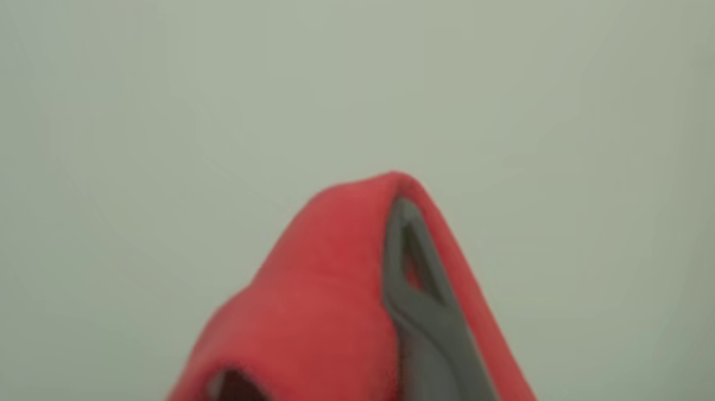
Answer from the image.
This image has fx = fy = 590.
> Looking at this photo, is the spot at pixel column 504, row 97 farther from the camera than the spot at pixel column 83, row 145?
yes
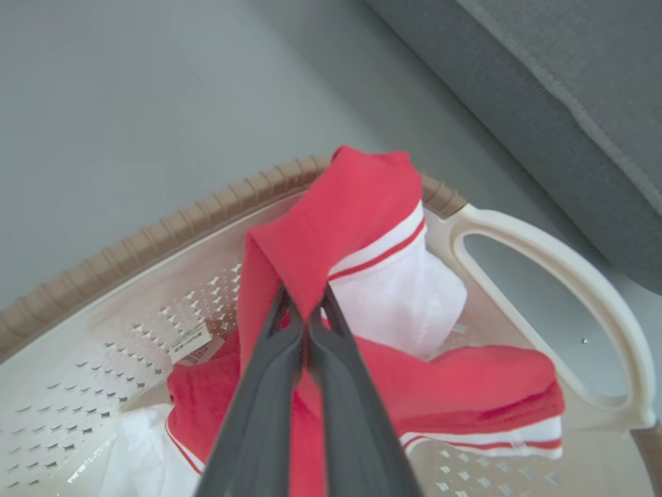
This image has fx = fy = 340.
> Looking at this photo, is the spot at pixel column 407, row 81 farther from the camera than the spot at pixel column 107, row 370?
yes
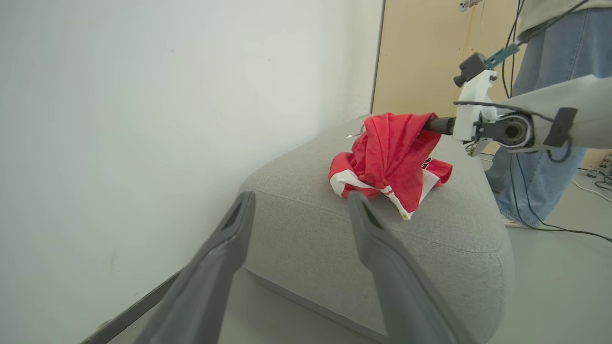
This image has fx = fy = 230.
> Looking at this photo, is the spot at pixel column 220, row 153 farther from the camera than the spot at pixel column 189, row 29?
yes
